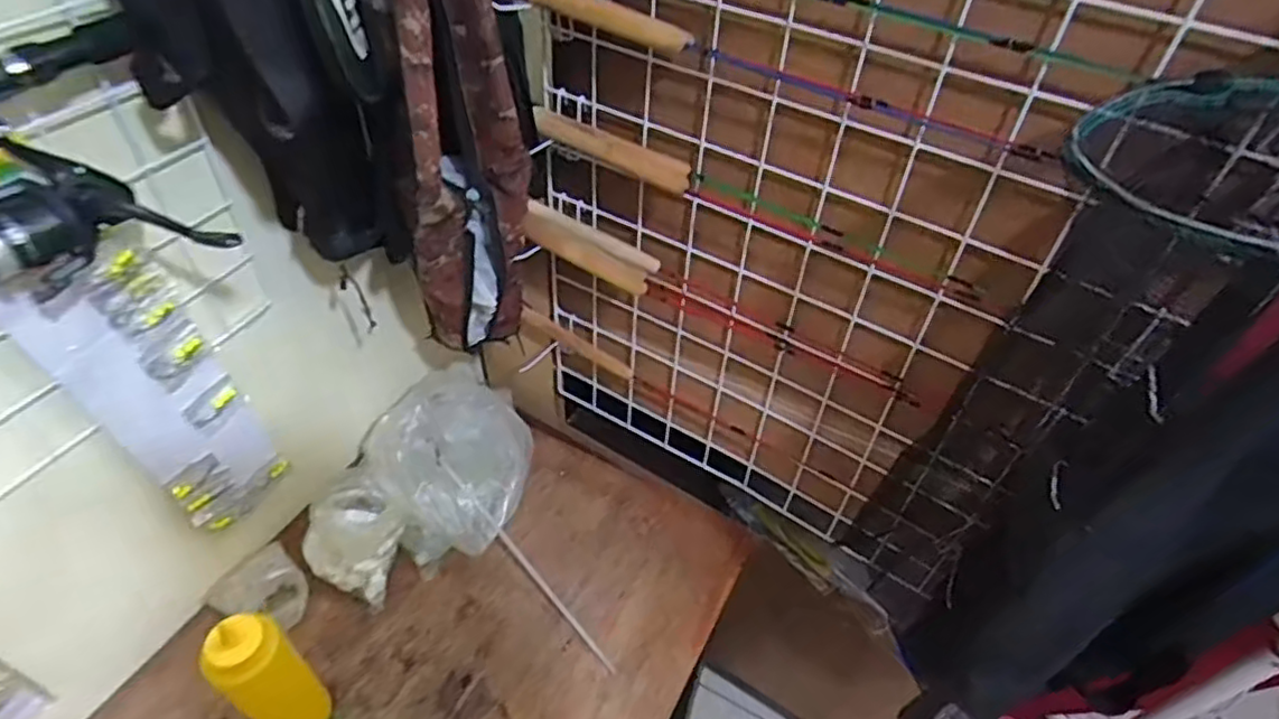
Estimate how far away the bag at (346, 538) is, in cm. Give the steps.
Endpoints: (367, 478), (336, 588)
Real size ≈ 12.8 cm
Apparent size = √((367 - 336)² + (588 - 478)²) = 114 px
Focal length ≈ 710 px
Depth = focal length × real size / apparent size = 710 × 12.8 / 114 = 79.7 cm
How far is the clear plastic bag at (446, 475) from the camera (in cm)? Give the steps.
Endpoints: (397, 399), (492, 542)
Real size ≈ 20.5 cm
Apparent size = √((492 - 397)² + (542 - 399)²) = 172 px
Depth = focal length × real size / apparent size = 710 × 20.5 / 172 = 84.6 cm
